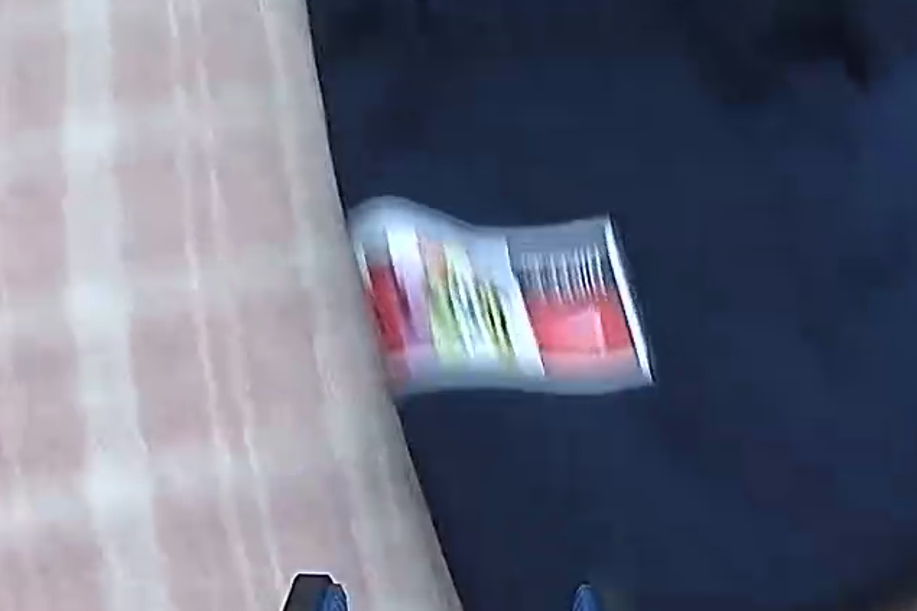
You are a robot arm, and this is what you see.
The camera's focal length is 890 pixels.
When the navy garment at pixel <705, 81> is moved to the colourful label at pixel <503, 291>, does it go right or left in the photo?
left
Starting at the navy garment at pixel <705, 81> in the picture, would you move down or up to reach the colourful label at pixel <503, 291>?
down
